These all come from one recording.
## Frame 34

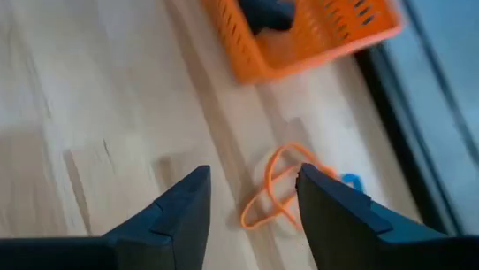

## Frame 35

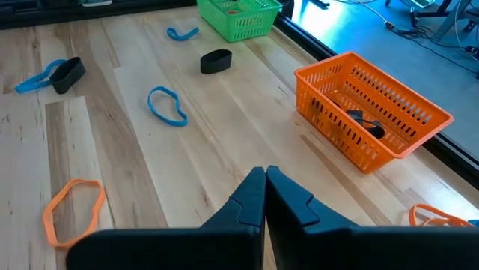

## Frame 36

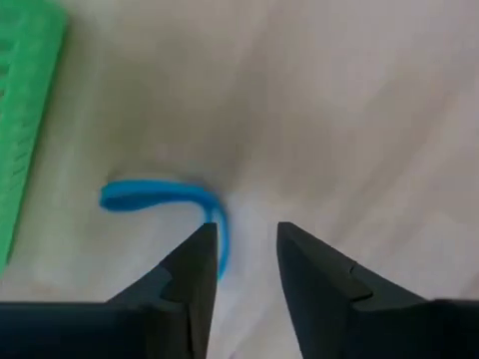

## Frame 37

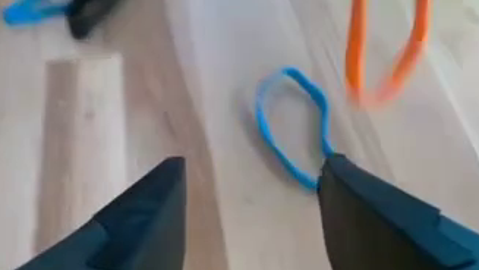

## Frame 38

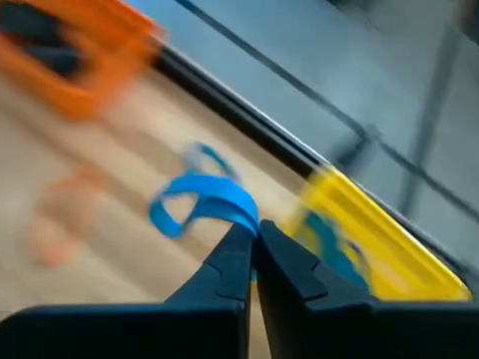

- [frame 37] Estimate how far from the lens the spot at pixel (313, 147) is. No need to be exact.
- I'd estimate 25 cm.
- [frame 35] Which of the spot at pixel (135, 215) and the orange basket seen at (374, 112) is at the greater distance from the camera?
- The orange basket seen at (374, 112) is further away.
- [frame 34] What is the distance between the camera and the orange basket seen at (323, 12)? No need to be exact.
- The depth is 23 cm.
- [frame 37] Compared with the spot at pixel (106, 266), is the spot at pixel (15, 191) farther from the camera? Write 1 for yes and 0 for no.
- 1
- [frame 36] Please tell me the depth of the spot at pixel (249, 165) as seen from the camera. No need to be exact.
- 13 cm from the camera.
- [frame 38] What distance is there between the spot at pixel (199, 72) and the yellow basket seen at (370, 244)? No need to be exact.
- approx 24 cm
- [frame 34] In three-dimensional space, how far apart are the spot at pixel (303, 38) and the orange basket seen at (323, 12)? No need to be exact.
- It comes to 3 cm.
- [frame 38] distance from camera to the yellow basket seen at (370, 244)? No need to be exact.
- It's roughly 30 cm from the lens.
